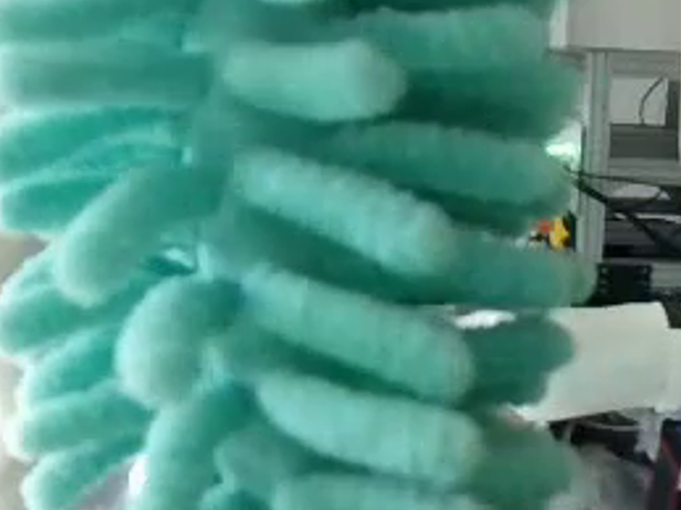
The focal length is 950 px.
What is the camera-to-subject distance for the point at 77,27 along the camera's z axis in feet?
0.305

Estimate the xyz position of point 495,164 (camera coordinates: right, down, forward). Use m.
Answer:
(0.016, -0.009, 0.095)

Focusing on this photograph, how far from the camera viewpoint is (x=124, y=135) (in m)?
0.098

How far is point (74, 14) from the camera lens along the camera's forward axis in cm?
9.2

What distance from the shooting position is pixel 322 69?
0.089 meters

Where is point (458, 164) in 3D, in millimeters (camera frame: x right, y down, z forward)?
(12, -9, 94)

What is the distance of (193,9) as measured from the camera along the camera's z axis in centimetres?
9.4

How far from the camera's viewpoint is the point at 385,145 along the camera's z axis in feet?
0.305

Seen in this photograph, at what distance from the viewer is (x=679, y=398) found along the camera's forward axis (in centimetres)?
94.4

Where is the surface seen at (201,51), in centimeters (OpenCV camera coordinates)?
(-1.4, -2.1, 9.4)

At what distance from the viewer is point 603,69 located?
89.48 inches

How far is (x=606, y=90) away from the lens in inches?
90.08
